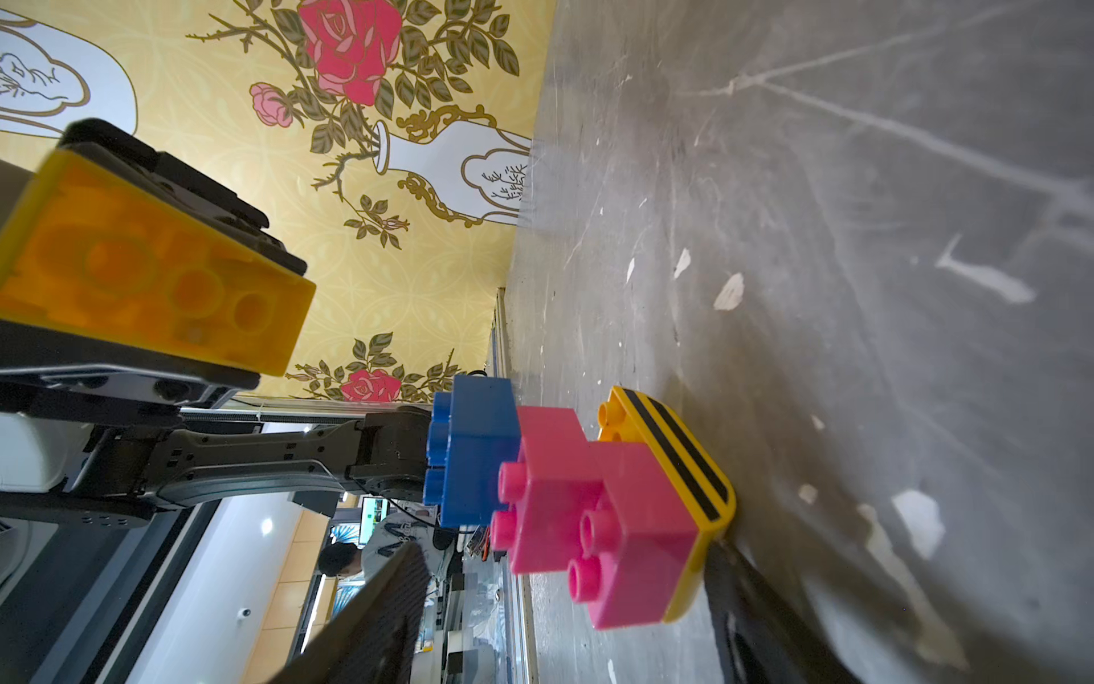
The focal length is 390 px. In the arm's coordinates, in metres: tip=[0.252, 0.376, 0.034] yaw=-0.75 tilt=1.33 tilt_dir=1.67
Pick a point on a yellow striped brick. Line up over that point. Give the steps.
Yellow striped brick: at (681, 468)
Spot straight below the gripper: (562, 564)
Error right in the picture: about 0.018 m
Error up in the picture: about 0.022 m
Picture right, in the arm's axes = (cos(yaw), sin(yaw)) = (cos(-0.75), sin(-0.75)) = (0.732, -0.682)
Picture up, in the arm's axes = (-sin(yaw), cos(yaw)) = (0.682, 0.732)
Move = error right * picture right + error up * picture up = 0.018 * (0.732, -0.682) + 0.022 * (0.682, 0.732) = (0.028, 0.004) m
New position = tip + move = (0.252, 0.376) + (0.028, 0.004) = (0.280, 0.380) m
Length of the move = sqrt(0.028^2 + 0.004^2) = 0.028 m
Lined up before moving (within 0.02 m)? 0.028 >= 0.02, so no
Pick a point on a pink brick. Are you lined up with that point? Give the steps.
Pink brick: at (592, 516)
Spot straight below the gripper: (562, 564)
Error right in the picture: about 0.021 m
Error up in the picture: about 0.014 m
Picture right, in the arm's axes = (cos(yaw), sin(yaw)) = (cos(-0.75), sin(-0.75)) = (0.732, -0.682)
Picture up, in the arm's axes = (-sin(yaw), cos(yaw)) = (0.682, 0.732)
Move = error right * picture right + error up * picture up = 0.021 * (0.732, -0.682) + 0.014 * (0.682, 0.732) = (0.025, -0.004) m
New position = tip + move = (0.252, 0.376) + (0.025, -0.004) = (0.277, 0.372) m
Length of the move = sqrt(0.025^2 + (-0.004)^2) = 0.025 m
Lined up (within 0.02 m)? 0.025 >= 0.02, so no
